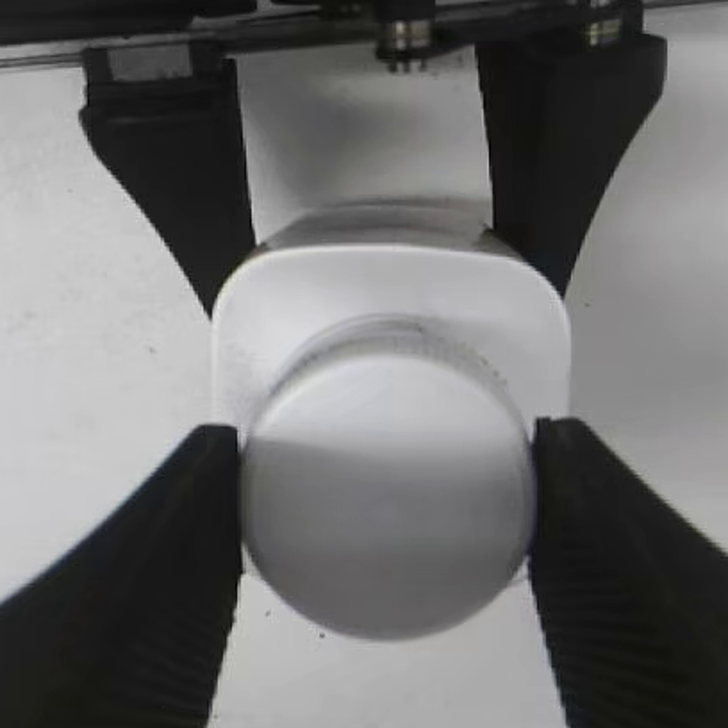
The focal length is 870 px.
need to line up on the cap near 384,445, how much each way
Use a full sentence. In its own frame, the gripper should go toward the cap near 384,445 by 0.001 metres to the left and 0.017 metres up.
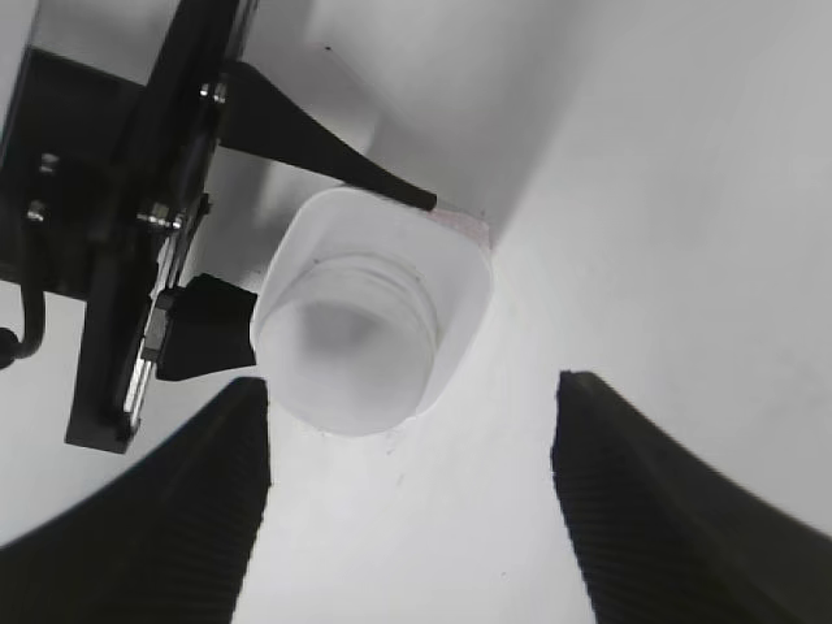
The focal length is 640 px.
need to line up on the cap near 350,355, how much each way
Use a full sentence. In its own frame, the gripper should go toward the cap near 350,355 by 0.012 metres to the left and 0.009 metres up.
